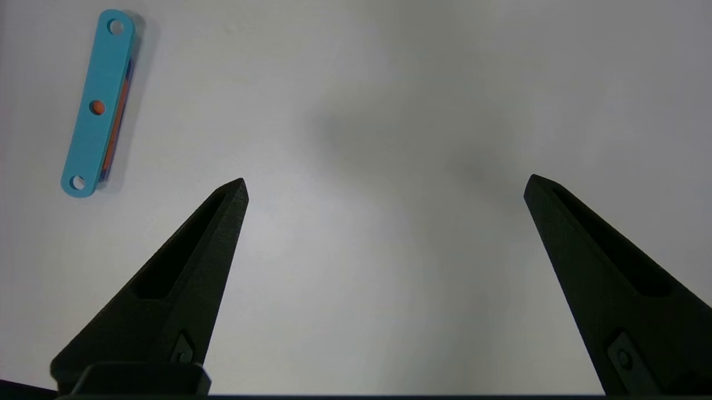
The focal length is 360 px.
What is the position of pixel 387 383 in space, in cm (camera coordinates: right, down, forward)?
(2.3, 13.9, 28.2)

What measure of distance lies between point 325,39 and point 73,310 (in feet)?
0.86

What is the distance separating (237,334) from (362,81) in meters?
0.20

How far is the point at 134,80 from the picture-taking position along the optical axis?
0.23 m

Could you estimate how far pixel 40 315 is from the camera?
257 millimetres

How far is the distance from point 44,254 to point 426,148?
0.28m

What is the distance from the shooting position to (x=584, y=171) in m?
0.27

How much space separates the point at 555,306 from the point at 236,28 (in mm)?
307

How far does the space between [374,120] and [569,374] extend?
0.26 m

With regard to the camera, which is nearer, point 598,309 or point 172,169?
point 598,309

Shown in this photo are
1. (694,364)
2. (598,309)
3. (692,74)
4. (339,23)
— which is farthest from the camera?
(692,74)

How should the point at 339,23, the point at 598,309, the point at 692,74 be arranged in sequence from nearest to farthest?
the point at 598,309 → the point at 339,23 → the point at 692,74

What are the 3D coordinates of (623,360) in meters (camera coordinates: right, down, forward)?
(0.057, 0.034, 0.077)

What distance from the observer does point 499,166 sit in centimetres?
26.0

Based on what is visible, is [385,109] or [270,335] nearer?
[385,109]

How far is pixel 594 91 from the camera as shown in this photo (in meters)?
0.26

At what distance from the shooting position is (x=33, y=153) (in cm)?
23.8

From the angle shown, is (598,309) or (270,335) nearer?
(598,309)

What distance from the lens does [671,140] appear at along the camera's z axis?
0.27m

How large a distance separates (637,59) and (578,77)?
0.147ft

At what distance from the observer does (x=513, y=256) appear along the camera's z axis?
27.2cm

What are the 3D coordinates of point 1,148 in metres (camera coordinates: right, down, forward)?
(-0.235, -0.037, 0.236)

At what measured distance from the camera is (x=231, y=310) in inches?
10.39
